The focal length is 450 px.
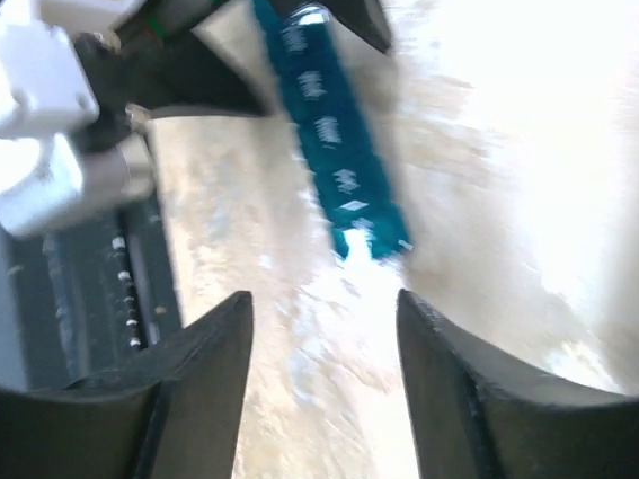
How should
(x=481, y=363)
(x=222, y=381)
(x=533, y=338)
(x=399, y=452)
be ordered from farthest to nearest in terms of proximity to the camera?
(x=399, y=452)
(x=533, y=338)
(x=222, y=381)
(x=481, y=363)

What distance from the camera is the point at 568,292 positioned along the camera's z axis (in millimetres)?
219

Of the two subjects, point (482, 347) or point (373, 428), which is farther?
point (373, 428)

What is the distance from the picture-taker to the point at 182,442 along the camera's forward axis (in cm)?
7.8

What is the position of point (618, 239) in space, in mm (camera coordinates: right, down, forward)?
(145, 0, 211)

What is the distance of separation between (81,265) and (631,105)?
1.168ft

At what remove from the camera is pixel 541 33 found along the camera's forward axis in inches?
8.74

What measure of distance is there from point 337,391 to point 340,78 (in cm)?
18.1

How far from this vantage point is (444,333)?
103 mm

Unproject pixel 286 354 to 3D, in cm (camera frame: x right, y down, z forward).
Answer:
(-2.0, 7.2, 27.5)

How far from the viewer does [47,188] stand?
0.362 ft

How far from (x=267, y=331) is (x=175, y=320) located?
72mm

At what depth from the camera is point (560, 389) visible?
0.226ft

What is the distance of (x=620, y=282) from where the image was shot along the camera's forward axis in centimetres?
21.0

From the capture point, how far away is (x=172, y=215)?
0.30 metres

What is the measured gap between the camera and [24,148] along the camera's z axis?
108 mm

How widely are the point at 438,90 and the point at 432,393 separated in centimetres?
18.7

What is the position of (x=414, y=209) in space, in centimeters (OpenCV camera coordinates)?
(5.3, -1.7, 24.6)

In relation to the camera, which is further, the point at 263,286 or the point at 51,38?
the point at 263,286

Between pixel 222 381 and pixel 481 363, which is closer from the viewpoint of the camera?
pixel 481 363

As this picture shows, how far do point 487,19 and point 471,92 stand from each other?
1.52 inches

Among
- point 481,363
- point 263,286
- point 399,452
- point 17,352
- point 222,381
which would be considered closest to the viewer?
point 481,363

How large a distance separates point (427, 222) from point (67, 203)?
180mm
